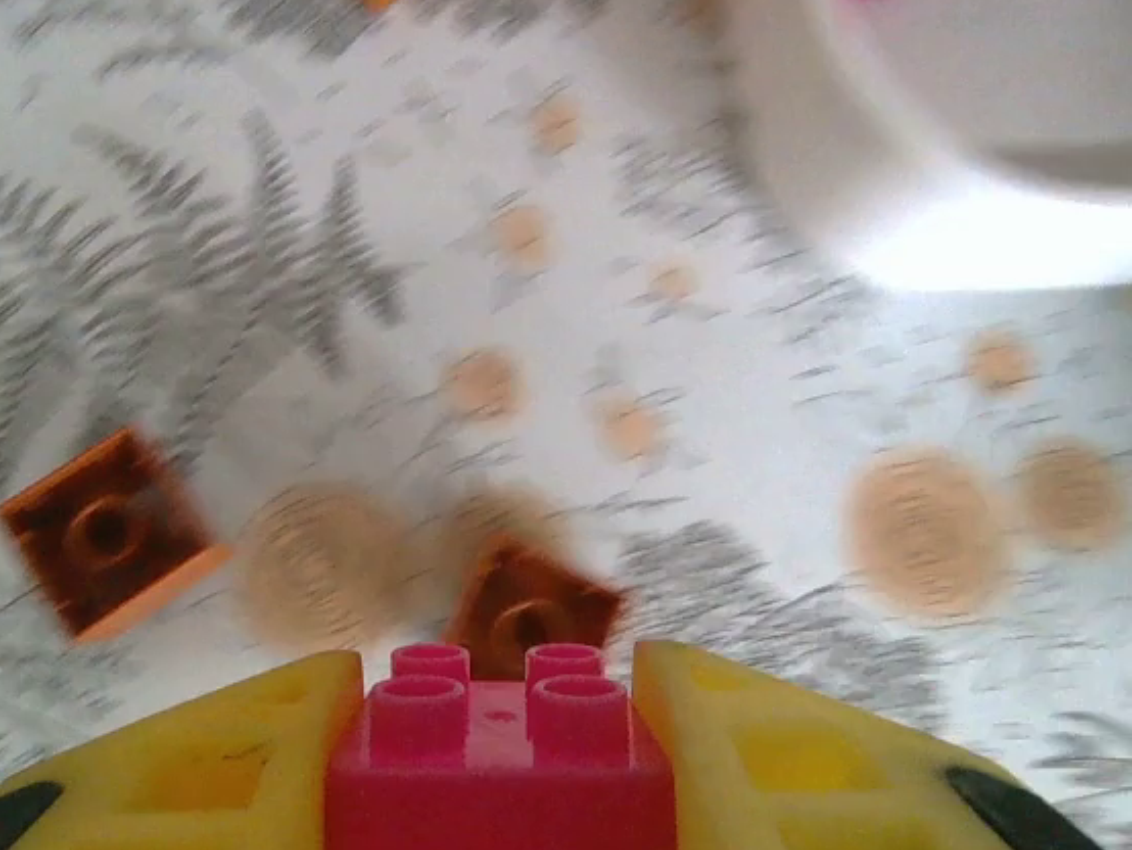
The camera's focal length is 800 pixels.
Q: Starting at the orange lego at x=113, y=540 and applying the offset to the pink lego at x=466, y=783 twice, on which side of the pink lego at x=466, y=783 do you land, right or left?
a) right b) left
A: a) right
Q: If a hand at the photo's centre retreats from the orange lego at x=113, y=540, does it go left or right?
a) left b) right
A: b) right
